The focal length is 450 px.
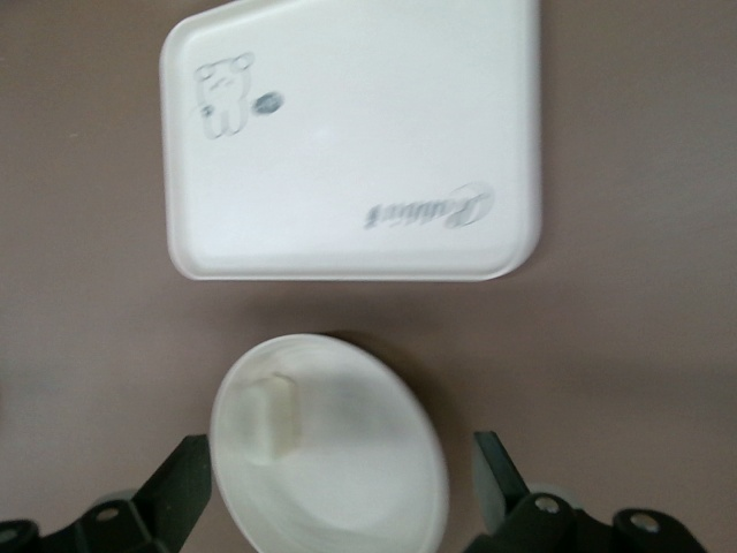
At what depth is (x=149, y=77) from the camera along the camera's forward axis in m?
0.406

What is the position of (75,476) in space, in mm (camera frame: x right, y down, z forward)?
(-329, 220, 491)

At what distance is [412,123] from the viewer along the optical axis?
0.300 meters

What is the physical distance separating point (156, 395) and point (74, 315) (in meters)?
0.142

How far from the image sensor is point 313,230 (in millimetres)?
337

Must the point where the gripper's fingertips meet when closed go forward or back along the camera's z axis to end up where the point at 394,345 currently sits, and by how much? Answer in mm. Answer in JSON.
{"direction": "forward", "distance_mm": 157}

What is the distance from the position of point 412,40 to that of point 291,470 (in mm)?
333

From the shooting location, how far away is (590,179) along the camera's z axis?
0.262 m

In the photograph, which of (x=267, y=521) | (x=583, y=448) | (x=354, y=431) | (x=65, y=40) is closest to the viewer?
(x=583, y=448)

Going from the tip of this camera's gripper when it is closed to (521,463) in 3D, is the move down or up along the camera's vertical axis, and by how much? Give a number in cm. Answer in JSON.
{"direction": "down", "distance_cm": 6.1}

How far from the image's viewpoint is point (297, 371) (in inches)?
13.60

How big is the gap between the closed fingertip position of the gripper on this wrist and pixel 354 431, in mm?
176

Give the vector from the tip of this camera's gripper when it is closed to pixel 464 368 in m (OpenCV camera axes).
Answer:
(0.074, 0.001, 0.137)

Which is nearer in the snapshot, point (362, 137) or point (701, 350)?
point (701, 350)

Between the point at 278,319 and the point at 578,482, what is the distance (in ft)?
0.789

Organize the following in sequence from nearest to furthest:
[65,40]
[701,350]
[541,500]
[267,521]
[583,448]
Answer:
1. [541,500]
2. [701,350]
3. [583,448]
4. [267,521]
5. [65,40]

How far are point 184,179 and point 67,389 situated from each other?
0.288m

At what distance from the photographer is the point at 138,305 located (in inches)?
16.94

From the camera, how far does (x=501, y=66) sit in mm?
274

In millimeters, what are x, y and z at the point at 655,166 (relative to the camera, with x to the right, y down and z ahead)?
(160, -63, 248)

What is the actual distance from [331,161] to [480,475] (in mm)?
249

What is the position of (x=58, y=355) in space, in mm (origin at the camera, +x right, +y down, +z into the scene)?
(-349, 86, 492)

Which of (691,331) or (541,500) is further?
(691,331)

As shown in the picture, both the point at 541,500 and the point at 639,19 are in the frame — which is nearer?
the point at 541,500

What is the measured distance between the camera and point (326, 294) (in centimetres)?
34.1

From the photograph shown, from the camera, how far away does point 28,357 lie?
51.8 cm

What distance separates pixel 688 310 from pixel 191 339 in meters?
0.376
